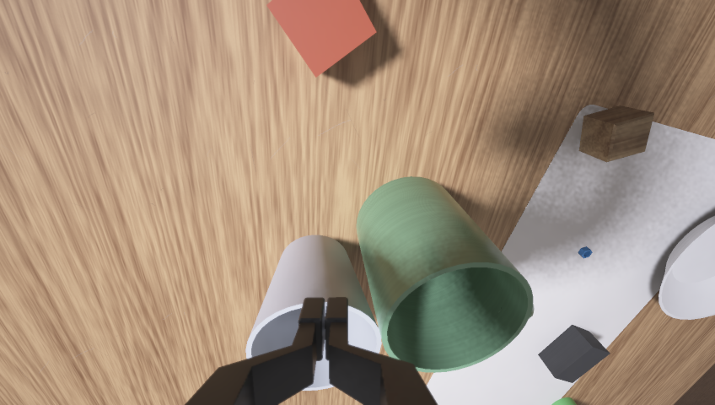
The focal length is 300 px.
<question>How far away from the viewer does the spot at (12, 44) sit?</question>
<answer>I'd estimate 16.2 centimeters.</answer>
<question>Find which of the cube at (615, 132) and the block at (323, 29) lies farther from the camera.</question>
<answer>The cube, it's more distant.</answer>
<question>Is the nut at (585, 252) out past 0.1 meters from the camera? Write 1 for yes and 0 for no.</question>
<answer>1</answer>
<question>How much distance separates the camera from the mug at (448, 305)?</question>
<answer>21.8 centimeters, roughly.</answer>
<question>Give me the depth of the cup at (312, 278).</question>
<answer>Roughly 18.8 centimeters.</answer>
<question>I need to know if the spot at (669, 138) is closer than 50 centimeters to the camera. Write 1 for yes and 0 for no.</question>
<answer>1</answer>
